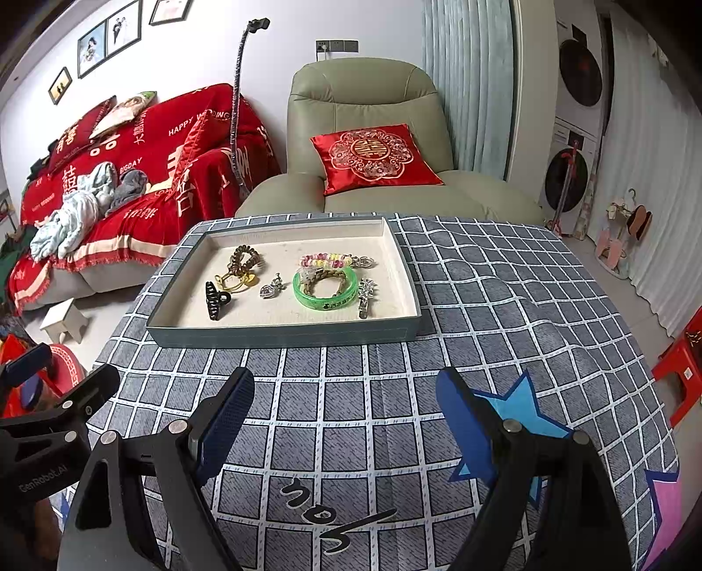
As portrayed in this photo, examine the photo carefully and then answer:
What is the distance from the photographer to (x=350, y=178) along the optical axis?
830 millimetres

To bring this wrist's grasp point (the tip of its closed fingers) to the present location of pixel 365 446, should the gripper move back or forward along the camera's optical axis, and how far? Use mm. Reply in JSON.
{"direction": "forward", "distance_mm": 57}

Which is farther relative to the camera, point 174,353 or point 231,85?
point 231,85

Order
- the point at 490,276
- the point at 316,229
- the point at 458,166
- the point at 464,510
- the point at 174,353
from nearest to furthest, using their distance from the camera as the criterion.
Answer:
the point at 464,510
the point at 174,353
the point at 490,276
the point at 316,229
the point at 458,166

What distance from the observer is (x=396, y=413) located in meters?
0.20

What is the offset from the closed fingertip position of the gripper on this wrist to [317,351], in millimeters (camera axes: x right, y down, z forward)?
(-26, 13, 127)

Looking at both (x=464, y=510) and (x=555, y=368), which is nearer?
(x=464, y=510)

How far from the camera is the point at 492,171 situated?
97.9 centimetres

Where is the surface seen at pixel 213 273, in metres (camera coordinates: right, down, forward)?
(-0.186, -0.037, 0.353)

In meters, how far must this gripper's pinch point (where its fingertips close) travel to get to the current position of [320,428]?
0.10

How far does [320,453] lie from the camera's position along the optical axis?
182 millimetres

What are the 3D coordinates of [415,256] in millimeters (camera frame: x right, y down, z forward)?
(101, -61, 368)

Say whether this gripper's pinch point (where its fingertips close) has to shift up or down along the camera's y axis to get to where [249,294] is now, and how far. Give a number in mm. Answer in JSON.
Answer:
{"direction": "up", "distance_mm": 44}

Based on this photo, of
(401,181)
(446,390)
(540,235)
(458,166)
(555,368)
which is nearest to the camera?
(446,390)

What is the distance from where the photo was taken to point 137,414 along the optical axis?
0.638ft

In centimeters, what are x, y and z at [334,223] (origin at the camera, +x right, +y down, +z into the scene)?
(-1.4, -11.5, 39.3)

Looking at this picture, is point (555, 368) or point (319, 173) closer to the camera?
point (555, 368)

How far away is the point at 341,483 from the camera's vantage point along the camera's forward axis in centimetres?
16.4

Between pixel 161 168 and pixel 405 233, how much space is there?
1.49m

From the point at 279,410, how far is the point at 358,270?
7.92 inches

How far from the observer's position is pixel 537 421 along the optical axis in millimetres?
180

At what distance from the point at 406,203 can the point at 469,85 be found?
0.82 m

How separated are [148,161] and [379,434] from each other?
5.705 feet

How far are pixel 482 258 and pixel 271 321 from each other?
0.31 m

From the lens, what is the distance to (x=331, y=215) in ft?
1.53

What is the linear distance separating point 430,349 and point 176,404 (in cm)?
25.3

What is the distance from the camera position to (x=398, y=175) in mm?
837
